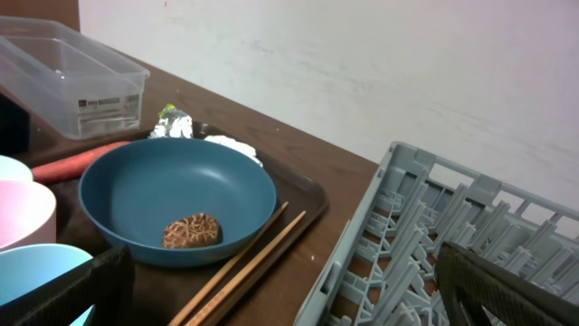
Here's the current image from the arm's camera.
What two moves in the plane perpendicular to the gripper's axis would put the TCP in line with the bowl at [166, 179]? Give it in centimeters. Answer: 16.0 cm to the left; 11.0 cm down
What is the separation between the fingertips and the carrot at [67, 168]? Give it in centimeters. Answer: 35.8 cm
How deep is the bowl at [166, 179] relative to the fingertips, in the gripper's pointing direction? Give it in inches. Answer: 10.5 in
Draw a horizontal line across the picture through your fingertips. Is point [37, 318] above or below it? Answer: below
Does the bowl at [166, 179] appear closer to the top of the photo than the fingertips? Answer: yes
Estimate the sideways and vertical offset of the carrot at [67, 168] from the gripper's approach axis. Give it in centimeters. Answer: 26.0 cm to the left; 7.9 cm down
